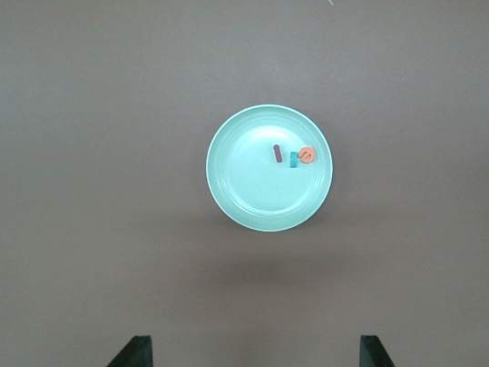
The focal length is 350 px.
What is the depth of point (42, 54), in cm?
53.5
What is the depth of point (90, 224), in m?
0.590
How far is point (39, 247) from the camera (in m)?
0.598
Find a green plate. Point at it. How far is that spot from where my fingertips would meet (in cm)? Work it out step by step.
Where the fingertips would meet: pixel (257, 343), depth ≈ 16.4 cm
Green plate: pixel (268, 194), depth ≈ 57.4 cm
Forward = object depth − fingertip depth = 57.4 − 16.4 = 41.0 cm
Right of the fingertips ≈ -0.8 cm
Down from the fingertips ≈ -8.7 cm
Distance = √(forward² + right² + down²) = √(41.0² + (-0.8)² + (-8.7)²) = 41.9 cm
